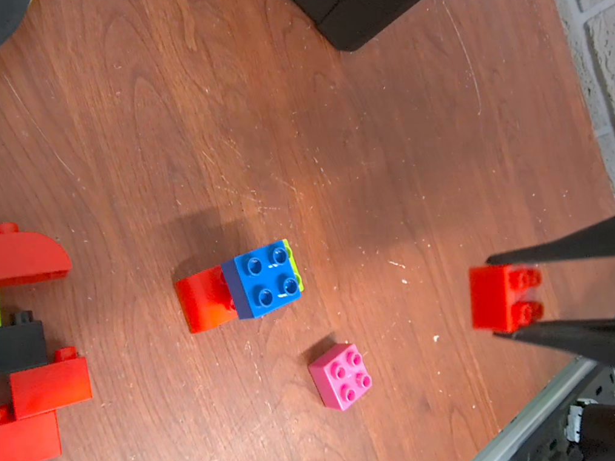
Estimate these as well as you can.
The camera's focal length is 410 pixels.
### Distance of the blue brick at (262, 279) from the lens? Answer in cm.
21.3 cm or so.

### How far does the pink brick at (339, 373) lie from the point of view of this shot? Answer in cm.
The pink brick at (339, 373) sits about 27.6 cm away.

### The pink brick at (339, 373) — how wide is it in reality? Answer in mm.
About 36 mm across.

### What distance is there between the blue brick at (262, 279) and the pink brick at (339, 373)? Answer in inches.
About 4.0 in, straight-line.

